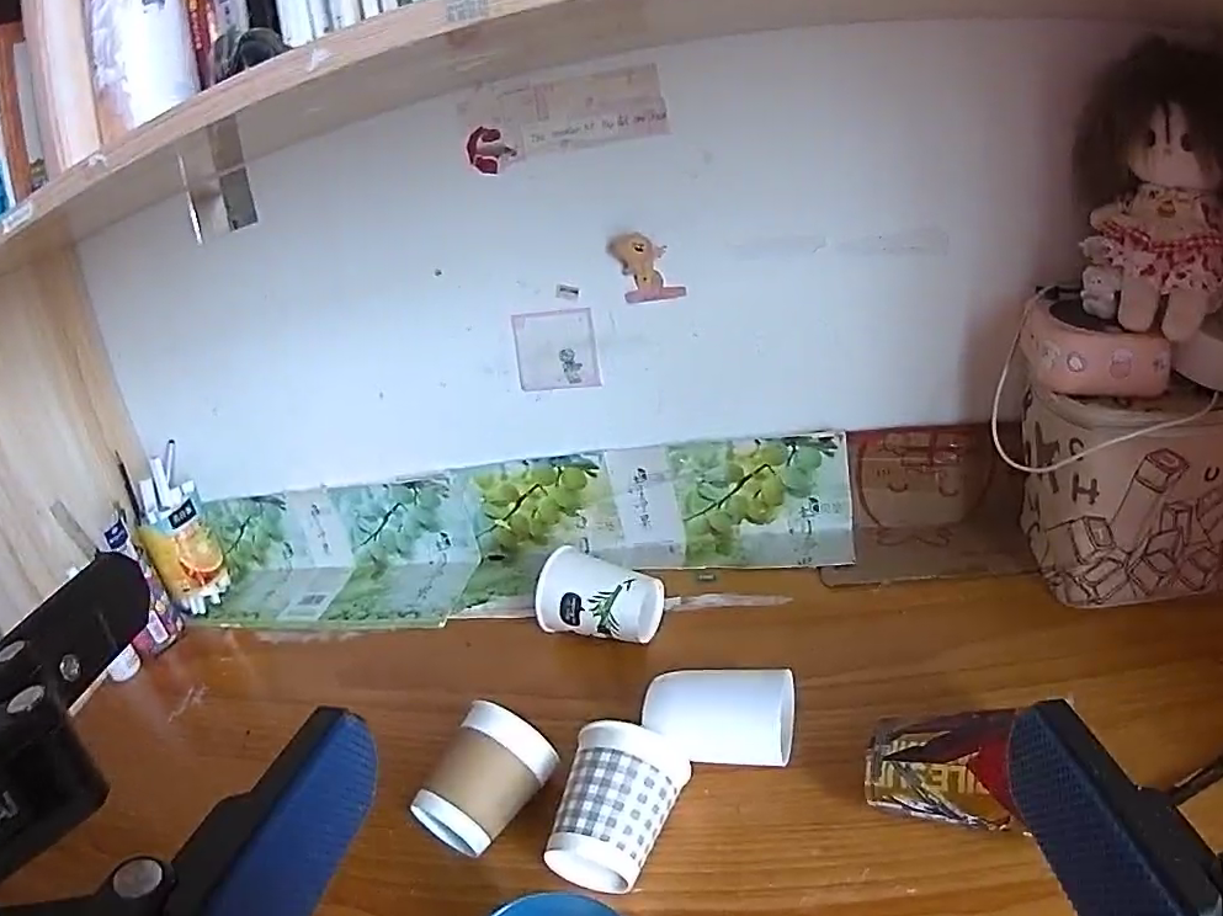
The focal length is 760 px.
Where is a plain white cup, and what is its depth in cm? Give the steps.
Pixel: (721, 713)
Opposite edges: (639, 717), (795, 717)
Size in pixels = 795 - 639 = 156 px
Actual size ≈ 9.7 cm
Distance from the camera = focal length × actual size / size in pixels = 760 × 9.7 / 156 = 47.3 cm
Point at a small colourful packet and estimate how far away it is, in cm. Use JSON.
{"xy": [936, 772], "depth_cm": 37.3}
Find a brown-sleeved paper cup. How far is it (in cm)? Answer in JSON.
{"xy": [483, 775], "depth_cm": 42.3}
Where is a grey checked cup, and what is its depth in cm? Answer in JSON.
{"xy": [616, 805], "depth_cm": 39.0}
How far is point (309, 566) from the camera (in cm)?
78.1
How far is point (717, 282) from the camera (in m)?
0.596
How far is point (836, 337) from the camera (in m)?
0.607
